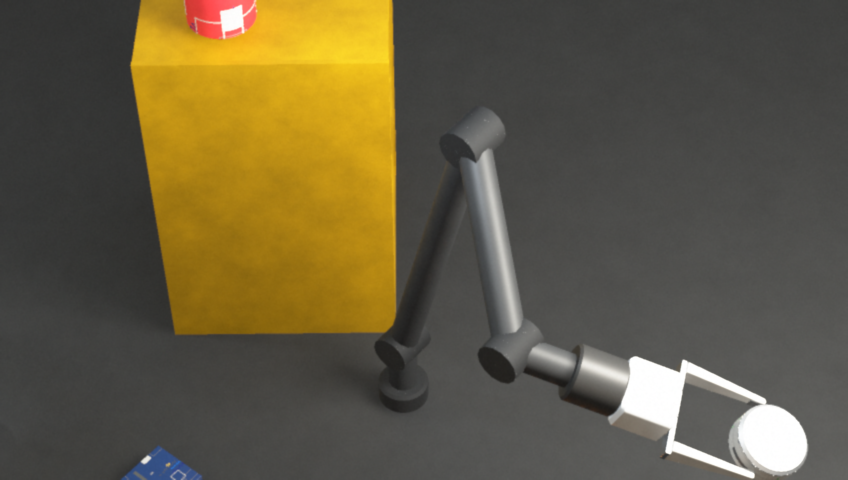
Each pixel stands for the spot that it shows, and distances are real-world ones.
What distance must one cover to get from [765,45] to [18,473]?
1.398 m

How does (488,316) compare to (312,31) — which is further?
(312,31)

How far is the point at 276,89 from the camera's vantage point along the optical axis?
7.282ft

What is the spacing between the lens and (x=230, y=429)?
2.447 meters

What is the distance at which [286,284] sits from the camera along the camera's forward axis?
2485 millimetres

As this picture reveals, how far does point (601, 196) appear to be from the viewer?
274.4 centimetres

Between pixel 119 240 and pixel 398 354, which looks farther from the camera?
pixel 119 240

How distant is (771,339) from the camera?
2.550 meters

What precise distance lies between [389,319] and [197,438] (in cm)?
31.9

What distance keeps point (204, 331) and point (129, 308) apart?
0.403 ft

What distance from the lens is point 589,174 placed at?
277.6cm

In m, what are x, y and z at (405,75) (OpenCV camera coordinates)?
(-0.030, -0.268, 2.933)

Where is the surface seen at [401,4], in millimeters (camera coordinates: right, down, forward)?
(-38, -399, 3055)

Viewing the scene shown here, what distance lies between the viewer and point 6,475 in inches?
94.38

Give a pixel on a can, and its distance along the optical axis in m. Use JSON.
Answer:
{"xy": [768, 443], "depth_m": 2.020}

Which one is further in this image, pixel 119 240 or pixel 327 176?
pixel 119 240

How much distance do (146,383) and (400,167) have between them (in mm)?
549

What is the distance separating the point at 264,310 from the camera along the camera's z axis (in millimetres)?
2525
